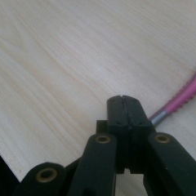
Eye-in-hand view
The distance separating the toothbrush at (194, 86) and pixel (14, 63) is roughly 14 centimetres.
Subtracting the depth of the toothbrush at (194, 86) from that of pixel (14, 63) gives 3 centimetres.
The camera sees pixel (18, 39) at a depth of 16 centimetres.
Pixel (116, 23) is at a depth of 15 centimetres.
